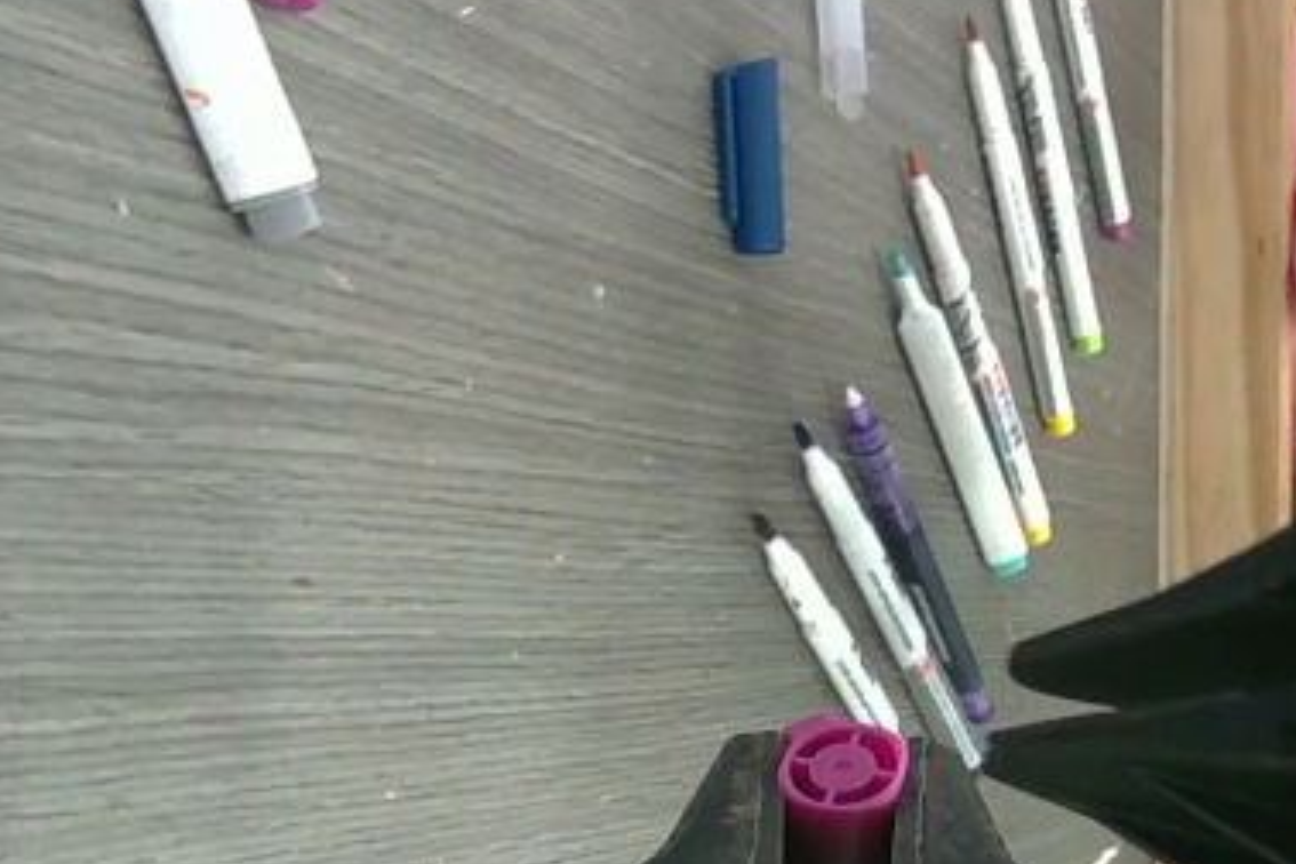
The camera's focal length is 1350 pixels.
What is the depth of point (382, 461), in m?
0.216
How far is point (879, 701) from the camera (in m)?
0.342
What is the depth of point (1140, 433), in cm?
54.1
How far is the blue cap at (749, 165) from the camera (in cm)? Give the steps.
Actual size ≈ 3.9 cm
Edge pixels: (746, 63), (753, 252)
Size in pixels = √((753 − 746)² + (252 − 63)²) = 189 px
Distance from the camera = focal length × actual size ÷ size in pixels = 1350 × 3.9 ÷ 189 = 27.9 cm
